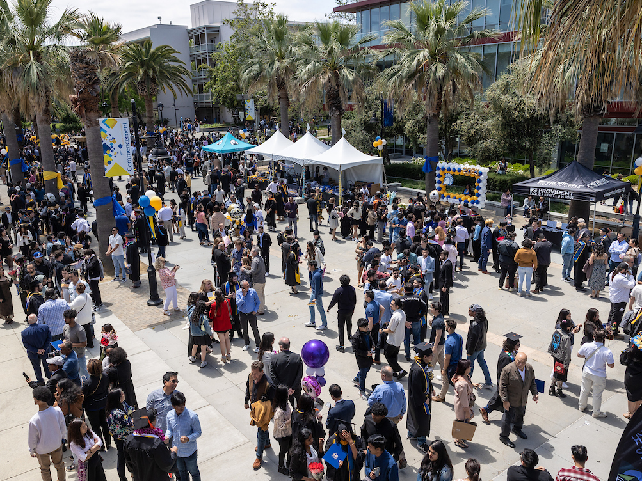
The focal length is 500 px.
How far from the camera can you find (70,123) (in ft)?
185

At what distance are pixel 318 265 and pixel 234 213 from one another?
6704 millimetres

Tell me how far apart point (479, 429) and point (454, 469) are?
108cm

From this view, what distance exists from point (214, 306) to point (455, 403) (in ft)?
14.9

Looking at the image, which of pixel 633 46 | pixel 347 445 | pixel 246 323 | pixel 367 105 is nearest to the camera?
pixel 633 46

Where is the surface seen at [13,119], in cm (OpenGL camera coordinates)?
(-1539, 608, -2452)

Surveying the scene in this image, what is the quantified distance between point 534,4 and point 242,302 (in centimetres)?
728

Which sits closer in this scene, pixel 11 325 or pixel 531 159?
pixel 11 325

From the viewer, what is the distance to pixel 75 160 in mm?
33832

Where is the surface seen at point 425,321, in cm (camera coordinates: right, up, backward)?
(200, -155, -967)

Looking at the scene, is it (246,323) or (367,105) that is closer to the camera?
(246,323)

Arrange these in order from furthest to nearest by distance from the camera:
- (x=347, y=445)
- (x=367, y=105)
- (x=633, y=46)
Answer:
(x=367, y=105)
(x=347, y=445)
(x=633, y=46)

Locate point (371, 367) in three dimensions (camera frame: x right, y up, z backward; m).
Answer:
(0.96, -2.41, -9.55)

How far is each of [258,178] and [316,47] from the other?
24.8 ft

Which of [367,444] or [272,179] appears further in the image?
[272,179]

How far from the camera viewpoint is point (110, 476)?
6.63 metres

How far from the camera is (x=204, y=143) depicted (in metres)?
43.9

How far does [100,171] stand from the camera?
14.4 meters

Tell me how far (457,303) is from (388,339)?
4537 millimetres

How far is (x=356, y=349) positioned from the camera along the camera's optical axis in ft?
26.8

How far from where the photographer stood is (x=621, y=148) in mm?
27507

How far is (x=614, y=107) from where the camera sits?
25323mm

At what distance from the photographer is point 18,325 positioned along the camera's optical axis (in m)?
11.5
